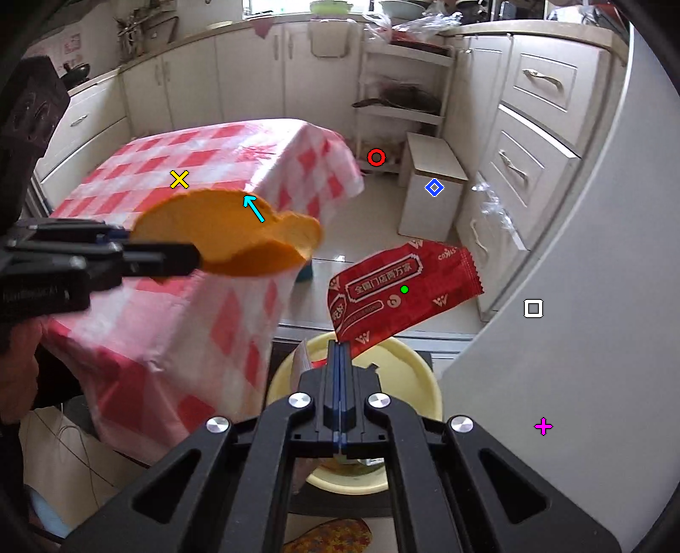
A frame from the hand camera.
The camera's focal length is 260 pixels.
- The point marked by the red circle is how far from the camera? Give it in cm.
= 109.8
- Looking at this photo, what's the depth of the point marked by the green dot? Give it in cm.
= 13.0
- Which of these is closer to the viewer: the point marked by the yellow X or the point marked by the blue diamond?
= point marked by the yellow X
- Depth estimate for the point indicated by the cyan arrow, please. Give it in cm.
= 13.3
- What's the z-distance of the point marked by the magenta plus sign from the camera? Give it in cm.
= 18.5
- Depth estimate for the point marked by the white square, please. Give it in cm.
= 24.7
